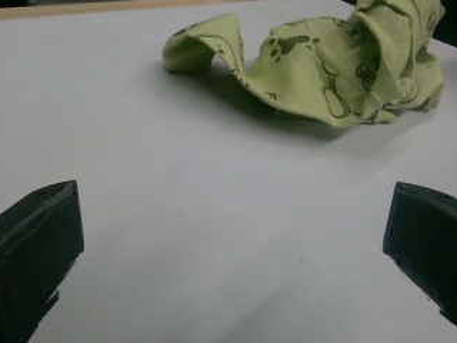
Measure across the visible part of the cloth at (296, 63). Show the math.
True span ~ 28.4 cm
Endpoints: (164, 63), (437, 63)
Span in the image = 437 - 164 = 273 px
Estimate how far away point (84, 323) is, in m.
0.135
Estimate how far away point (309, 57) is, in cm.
26.5
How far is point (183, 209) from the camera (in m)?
0.189
